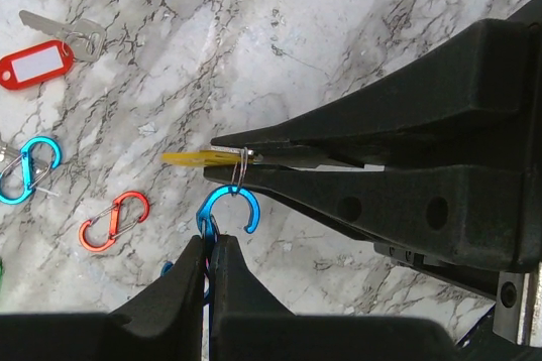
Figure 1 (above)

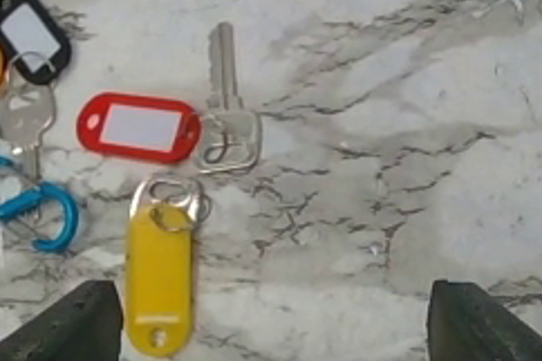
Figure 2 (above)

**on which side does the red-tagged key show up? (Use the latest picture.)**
left

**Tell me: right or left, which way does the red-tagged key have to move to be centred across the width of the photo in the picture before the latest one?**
right

